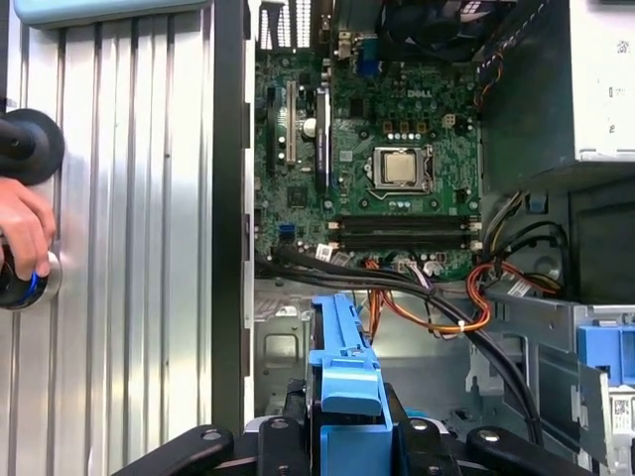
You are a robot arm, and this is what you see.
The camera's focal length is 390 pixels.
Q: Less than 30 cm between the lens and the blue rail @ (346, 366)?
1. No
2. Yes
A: 2. Yes
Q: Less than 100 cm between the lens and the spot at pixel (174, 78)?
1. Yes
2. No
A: 1. Yes
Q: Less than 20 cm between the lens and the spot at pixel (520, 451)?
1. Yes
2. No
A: 1. Yes
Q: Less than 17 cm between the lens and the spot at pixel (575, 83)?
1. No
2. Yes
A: 1. No
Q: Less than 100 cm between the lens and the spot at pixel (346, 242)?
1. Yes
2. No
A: 1. Yes
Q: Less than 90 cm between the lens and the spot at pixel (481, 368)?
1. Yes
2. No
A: 1. Yes
